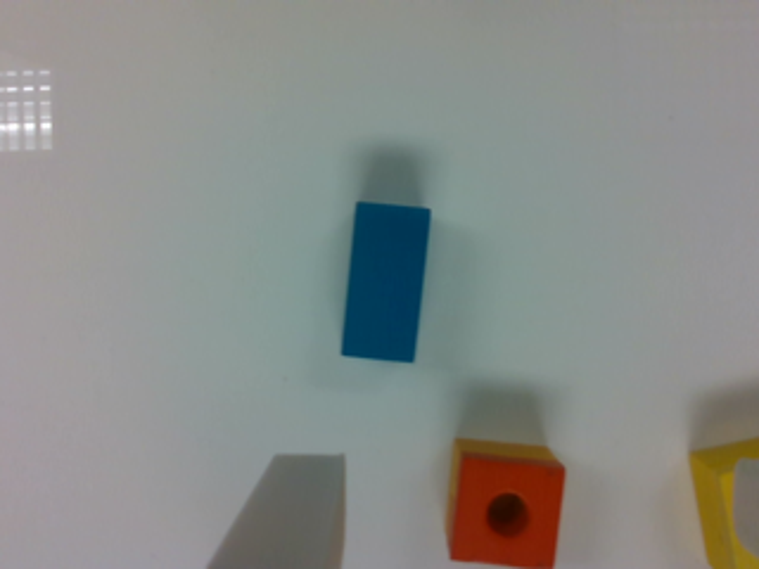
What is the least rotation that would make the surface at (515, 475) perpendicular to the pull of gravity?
1°
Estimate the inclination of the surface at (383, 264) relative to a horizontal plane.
1°
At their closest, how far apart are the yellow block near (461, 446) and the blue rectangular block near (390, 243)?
1.6 in
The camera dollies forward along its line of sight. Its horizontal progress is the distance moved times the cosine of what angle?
88°
